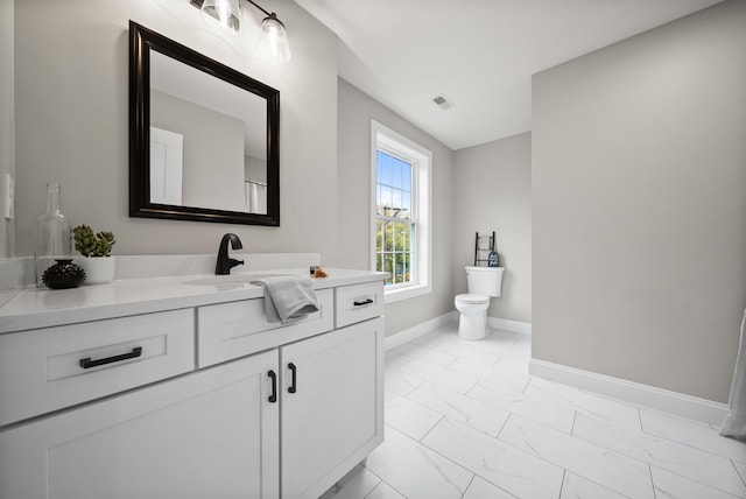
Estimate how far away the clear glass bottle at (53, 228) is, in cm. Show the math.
Opposite edges: (56, 183), (37, 286)
Real span ≈ 34.9 cm
Apparent span = √((56 - 37)² + (286 - 183)²) = 105 px
Focal length ≈ 270 px
Distance = focal length · real span / apparent span = 270 · 34.9 / 105 = 89.7 cm
